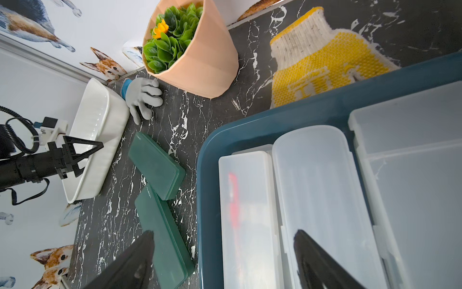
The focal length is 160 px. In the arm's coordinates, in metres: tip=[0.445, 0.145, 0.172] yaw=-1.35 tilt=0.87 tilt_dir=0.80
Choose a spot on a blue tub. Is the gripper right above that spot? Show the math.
Blue tub: at (326, 108)
Going straight down, the gripper lands at: (275, 215)
Offset right in the picture ≈ 0.060 m
Offset up in the picture ≈ 0.098 m
Picture right, in the arm's axes = (cos(yaw), sin(yaw)) = (cos(-1.35), sin(-1.35)) = (0.219, -0.976)
Picture up, in the arm's axes = (-sin(yaw), cos(yaw)) = (0.976, 0.219)
Move = offset right × picture right + offset up × picture up = 0.060 × (0.219, -0.976) + 0.098 × (0.976, 0.219) = (0.109, -0.037) m
Target = tip + move = (0.445, 0.145) + (0.109, -0.037) = (0.554, 0.108) m
Distance to move = √(0.109² + (-0.037)²) = 0.115 m
Lined up (within 0.02 m)? 0.115 ≥ 0.02, so no
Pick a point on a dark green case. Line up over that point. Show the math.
Dark green case: at (164, 174)
Going straight down, the gripper lands at: (275, 215)
Offset right in the picture ≈ -0.235 m
Offset up in the picture ≈ 0.052 m
Picture right, in the arm's axes = (cos(yaw), sin(yaw)) = (cos(-1.35), sin(-1.35)) = (0.219, -0.976)
Picture up, in the arm's axes = (-sin(yaw), cos(yaw)) = (0.976, 0.219)
Move = offset right × picture right + offset up × picture up = -0.235 × (0.219, -0.976) + 0.052 × (0.976, 0.219) = (-0.001, 0.241) m
Target = tip + move = (0.445, 0.145) + (-0.001, 0.241) = (0.444, 0.386) m
Distance to move = √((-0.001)² + 0.241²) = 0.241 m
Lined up before the move (within 0.02 m)? 0.241 ≥ 0.02, so no
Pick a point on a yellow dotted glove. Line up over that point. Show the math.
Yellow dotted glove: at (324, 58)
Going straight down, the gripper lands at: (275, 215)
Offset right in the picture ≈ 0.067 m
Offset up in the picture ≈ 0.188 m
Picture right, in the arm's axes = (cos(yaw), sin(yaw)) = (cos(-1.35), sin(-1.35)) = (0.219, -0.976)
Picture up, in the arm's axes = (-sin(yaw), cos(yaw)) = (0.976, 0.219)
Move = offset right × picture right + offset up × picture up = 0.067 × (0.219, -0.976) + 0.188 × (0.976, 0.219) = (0.198, -0.024) m
Target = tip + move = (0.445, 0.145) + (0.198, -0.024) = (0.643, 0.121) m
Distance to move = √(0.198² + (-0.024)²) = 0.199 m
Lined up before the move (within 0.02 m)? 0.199 ≥ 0.02, so no
